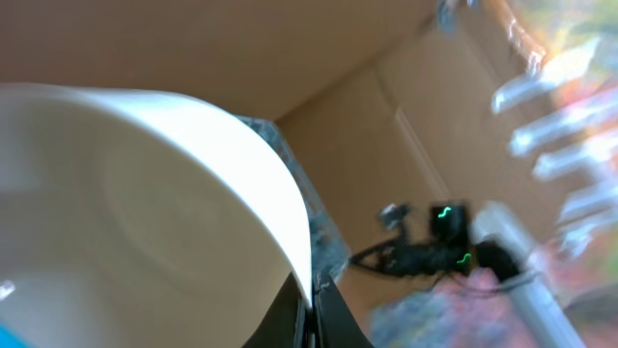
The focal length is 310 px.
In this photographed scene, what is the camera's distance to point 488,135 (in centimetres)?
103.6

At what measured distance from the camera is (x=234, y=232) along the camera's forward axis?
131mm

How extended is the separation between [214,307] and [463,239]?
527mm

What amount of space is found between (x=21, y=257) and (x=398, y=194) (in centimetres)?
109.4

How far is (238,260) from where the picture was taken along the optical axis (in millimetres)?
133

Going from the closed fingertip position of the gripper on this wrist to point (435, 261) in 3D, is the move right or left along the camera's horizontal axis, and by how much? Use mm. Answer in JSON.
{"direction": "right", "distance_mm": 221}

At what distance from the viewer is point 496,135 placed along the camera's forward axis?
1.03 meters

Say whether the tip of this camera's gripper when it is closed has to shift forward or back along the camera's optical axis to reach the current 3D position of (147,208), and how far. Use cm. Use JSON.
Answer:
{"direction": "forward", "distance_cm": 2.8}

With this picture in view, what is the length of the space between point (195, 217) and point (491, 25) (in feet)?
3.97

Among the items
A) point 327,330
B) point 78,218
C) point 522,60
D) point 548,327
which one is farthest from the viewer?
point 522,60

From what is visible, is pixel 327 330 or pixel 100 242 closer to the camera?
pixel 327 330

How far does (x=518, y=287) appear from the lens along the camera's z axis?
0.51 metres

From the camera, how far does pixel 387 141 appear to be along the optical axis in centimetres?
111.8

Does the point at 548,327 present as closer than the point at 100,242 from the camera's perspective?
No

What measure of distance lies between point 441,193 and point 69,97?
1.13 m

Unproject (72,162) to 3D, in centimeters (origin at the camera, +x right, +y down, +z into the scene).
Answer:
(-7.7, -0.4, 10.1)

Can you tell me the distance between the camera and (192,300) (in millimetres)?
129

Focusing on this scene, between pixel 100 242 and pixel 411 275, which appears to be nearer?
pixel 100 242

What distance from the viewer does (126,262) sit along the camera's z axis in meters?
0.12

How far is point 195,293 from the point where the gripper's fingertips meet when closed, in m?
0.06

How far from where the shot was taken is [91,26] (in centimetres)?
41.0

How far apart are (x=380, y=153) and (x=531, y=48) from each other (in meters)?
0.58

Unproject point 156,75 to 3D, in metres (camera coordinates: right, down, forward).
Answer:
(-0.280, -0.181, 0.570)

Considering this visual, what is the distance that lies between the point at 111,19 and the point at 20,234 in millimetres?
426

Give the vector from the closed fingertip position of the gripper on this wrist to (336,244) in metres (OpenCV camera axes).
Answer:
(0.078, 0.170, 0.834)

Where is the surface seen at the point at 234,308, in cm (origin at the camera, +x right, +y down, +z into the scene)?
(-3.2, 5.5, 12.9)

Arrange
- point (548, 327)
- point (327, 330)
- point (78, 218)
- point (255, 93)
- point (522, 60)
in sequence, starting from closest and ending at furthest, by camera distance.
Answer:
1. point (327, 330)
2. point (78, 218)
3. point (548, 327)
4. point (255, 93)
5. point (522, 60)
